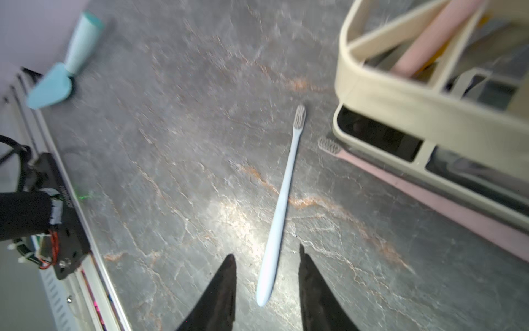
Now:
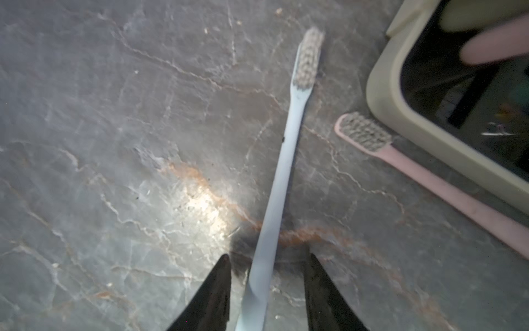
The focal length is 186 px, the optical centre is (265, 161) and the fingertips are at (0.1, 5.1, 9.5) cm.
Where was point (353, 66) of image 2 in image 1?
[325, 117]
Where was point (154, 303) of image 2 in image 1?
[230, 242]
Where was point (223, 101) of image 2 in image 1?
[267, 137]
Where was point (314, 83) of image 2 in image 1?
[303, 126]
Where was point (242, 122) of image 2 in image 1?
[276, 146]
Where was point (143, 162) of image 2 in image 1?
[231, 167]
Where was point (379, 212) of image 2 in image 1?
[347, 188]
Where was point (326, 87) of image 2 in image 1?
[313, 127]
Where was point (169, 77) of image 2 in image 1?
[245, 129]
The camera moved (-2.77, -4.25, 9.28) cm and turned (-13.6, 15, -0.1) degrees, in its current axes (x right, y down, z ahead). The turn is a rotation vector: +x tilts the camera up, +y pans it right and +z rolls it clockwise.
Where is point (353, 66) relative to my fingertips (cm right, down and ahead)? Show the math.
Match in image 1: (325, 117)
Lens distortion: small
With the camera's turn undone = (325, 117) rotated by (13.6, -15, 0.1) degrees = (277, 70)
Shift in x = 277 - 353 = -76 px
Pixels from centre = 277 - 265 = 12 px
Depth = (focal length * move right - pixels from centre * move ahead) / shift = (186 * (-2.77) - 12 * 9.28) / (-76) = (-515.22 - 111.36) / (-76) = -626.58 / (-76) = 8.2 cm
Right of the camera ≈ 3.9 cm
Down from the camera ≈ -3.9 cm
From the fingertips = (right, down, depth) - fingertips = (3.9, -3.9, 8.2) - (0.1, 5.1, 9.5) = (3.8, -9.0, -1.3) cm
Between the fingers? no
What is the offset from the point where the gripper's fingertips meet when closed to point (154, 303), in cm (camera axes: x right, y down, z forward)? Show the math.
Match in image 1: (230, 242)
Lens distortion: small
With the camera's turn undone = (230, 242) rotated by (13.6, -15, 0.1) degrees = (180, 198)
Shift in y = 198 - 303 = -105 px
Pixels from centre = 198 - 161 = 37 px
Depth = (focal length * move down - pixels from centre * move ahead) / shift = (186 * (-4.25) - 37 * 9.28) / (-105) = (-790.5 - 343.36) / (-105) = -1133.86 / (-105) = 10.8 cm
Right of the camera ≈ -6.5 cm
Down from the camera ≈ 7.8 cm
From the fingertips = (right, down, depth) - fingertips = (-6.5, 7.8, 10.8) - (0.1, 5.1, 9.5) = (-6.6, 2.7, 1.3) cm
Between the fingers? no
